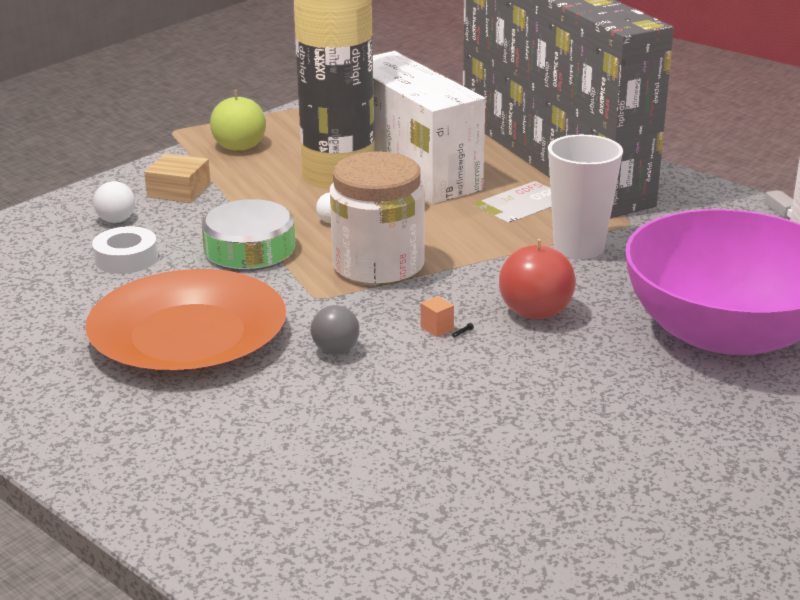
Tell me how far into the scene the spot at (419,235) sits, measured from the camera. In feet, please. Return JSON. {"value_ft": 3.9}
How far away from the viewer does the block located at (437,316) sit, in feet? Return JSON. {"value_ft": 3.6}
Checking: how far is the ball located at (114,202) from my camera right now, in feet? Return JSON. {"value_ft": 4.2}
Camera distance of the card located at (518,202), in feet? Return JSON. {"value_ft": 4.4}
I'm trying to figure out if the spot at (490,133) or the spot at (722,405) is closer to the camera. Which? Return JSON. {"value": "spot at (722,405)"}
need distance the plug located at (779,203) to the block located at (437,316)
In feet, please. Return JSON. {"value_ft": 1.3}
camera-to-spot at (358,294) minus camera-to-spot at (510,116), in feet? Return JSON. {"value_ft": -0.8}
